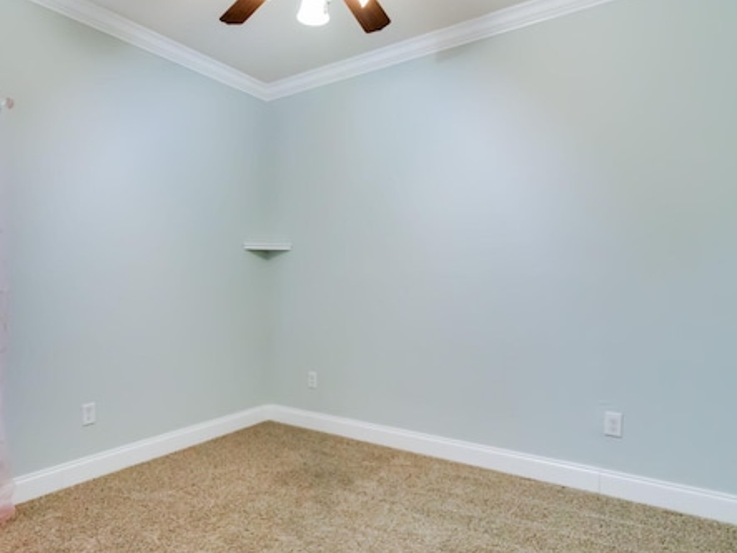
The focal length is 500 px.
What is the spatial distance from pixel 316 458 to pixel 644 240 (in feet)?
6.93

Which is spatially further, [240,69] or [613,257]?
[240,69]

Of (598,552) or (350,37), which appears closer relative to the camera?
(598,552)

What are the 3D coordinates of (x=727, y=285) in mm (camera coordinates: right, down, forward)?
(1583, 47, 2407)

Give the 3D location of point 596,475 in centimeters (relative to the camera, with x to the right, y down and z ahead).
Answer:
(114, 101, 263)

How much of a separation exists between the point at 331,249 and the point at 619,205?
1.75 m

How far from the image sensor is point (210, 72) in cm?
335

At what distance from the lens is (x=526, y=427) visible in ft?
9.29

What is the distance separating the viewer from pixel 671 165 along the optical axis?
252cm

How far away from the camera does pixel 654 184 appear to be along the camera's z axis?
2.55 meters

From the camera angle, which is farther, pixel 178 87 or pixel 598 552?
pixel 178 87

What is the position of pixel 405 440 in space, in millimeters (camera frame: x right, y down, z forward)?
(220, 1044, 3186)

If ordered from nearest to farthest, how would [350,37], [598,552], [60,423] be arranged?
[598,552], [60,423], [350,37]

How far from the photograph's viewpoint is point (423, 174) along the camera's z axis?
10.4ft

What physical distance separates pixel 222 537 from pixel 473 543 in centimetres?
104

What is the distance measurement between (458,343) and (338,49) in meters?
1.99

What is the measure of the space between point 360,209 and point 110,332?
1744mm

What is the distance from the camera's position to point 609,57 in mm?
2668

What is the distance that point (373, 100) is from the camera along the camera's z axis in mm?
3369

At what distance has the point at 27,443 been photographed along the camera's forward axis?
2.28 metres

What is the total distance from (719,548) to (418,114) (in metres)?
2.60

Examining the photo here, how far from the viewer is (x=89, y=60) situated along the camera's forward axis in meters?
2.61

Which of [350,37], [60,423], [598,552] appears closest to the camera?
[598,552]
